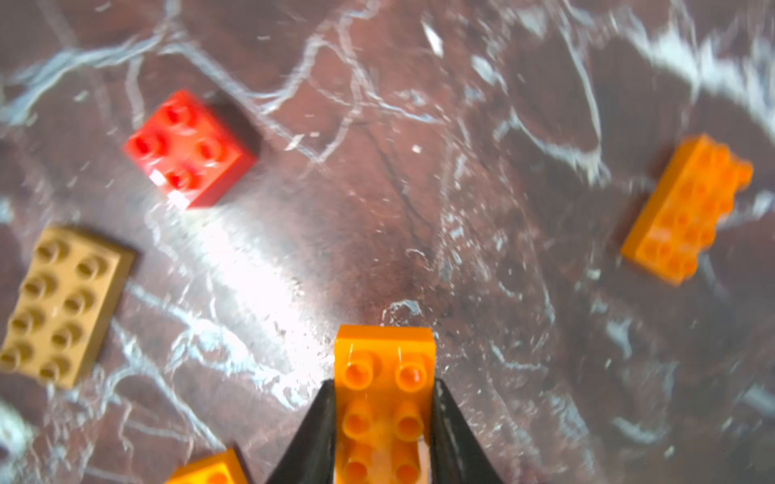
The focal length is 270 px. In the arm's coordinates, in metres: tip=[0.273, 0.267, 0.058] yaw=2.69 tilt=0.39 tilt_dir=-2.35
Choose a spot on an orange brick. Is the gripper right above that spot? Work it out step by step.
Orange brick: pixel (385, 351)
Where the gripper would land: (382, 392)
Gap right in the image ≈ -0.001 m
Gap up in the image ≈ 0.017 m
Image right, in the arm's axes = (cos(yaw), sin(yaw)) = (cos(2.69), sin(2.69)) = (-0.900, 0.436)
Image up, in the arm's axes = (-sin(yaw), cos(yaw)) = (-0.436, -0.900)
Move = gap right * image right + gap up * image up = -0.001 * (-0.900, 0.436) + 0.017 * (-0.436, -0.900) = (-0.007, -0.016) m
Goal = tip + move = (0.273, 0.267) + (-0.007, -0.016) = (0.266, 0.251) m
Length of the move = sqrt((-0.007)^2 + (-0.016)^2) = 0.017 m
Lined up (within 0.02 m)? 0.017 < 0.02, so yes
